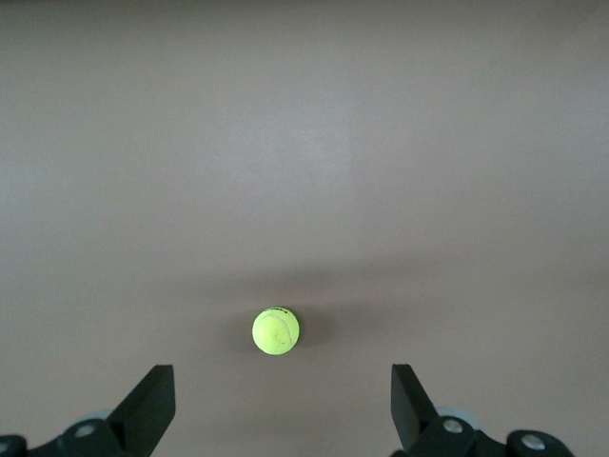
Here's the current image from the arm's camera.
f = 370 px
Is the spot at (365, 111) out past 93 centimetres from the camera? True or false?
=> false
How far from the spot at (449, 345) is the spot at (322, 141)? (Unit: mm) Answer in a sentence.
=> The actual distance between the spot at (322, 141) and the spot at (449, 345) is close to 364 millimetres.
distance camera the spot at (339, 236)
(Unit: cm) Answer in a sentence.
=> Relative to the camera, the spot at (339, 236) sits at a depth of 54.7 centimetres.
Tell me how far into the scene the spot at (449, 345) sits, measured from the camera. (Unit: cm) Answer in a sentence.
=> The depth of the spot at (449, 345) is 56.5 centimetres.
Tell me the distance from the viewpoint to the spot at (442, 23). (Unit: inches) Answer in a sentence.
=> The estimated depth of the spot at (442, 23) from the camera is 20.2 inches.
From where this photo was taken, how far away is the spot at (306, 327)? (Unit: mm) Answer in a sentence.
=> The depth of the spot at (306, 327) is 561 millimetres.
